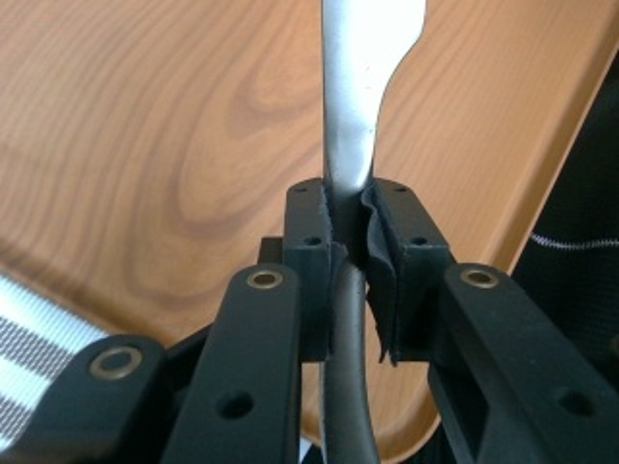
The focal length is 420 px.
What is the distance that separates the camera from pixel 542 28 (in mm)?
241

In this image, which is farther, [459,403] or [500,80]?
[500,80]

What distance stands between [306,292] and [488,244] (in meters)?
0.167

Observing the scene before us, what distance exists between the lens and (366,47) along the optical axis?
90 millimetres

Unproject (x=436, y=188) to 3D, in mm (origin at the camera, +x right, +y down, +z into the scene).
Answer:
(64, -22, 210)

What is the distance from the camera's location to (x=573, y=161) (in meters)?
0.271

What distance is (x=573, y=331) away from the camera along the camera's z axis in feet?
0.792

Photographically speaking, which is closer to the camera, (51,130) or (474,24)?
(51,130)

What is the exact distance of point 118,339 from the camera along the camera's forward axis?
0.213 feet

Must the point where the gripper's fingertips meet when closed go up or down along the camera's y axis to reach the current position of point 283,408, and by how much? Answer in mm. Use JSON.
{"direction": "down", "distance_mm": 19}

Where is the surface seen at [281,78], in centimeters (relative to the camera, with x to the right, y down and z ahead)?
(-1.2, -6.8, 18.5)

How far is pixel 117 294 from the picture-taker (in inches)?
6.24

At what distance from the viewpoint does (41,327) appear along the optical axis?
0.152m

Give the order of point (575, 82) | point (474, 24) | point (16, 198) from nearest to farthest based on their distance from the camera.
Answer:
point (16, 198)
point (474, 24)
point (575, 82)

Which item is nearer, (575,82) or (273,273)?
(273,273)

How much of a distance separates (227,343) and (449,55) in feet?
0.682

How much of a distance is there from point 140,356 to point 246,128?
0.434 feet

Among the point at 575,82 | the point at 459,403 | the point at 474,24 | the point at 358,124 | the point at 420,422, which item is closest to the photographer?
the point at 459,403

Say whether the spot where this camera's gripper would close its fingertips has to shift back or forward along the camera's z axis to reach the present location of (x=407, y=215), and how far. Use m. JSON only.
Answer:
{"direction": "back", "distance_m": 0.021}

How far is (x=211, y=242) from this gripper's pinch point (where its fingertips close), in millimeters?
80

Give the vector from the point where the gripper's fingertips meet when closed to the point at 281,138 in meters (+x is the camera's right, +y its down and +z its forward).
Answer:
(-0.024, -0.043, 0.072)

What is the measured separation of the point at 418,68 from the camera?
8.24 inches

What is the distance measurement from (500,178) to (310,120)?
111 mm

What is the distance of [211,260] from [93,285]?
0.143 ft

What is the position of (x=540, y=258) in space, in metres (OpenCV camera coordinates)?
(0.152, 0.017, 0.271)

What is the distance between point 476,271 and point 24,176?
0.503 feet

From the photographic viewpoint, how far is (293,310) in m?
0.068
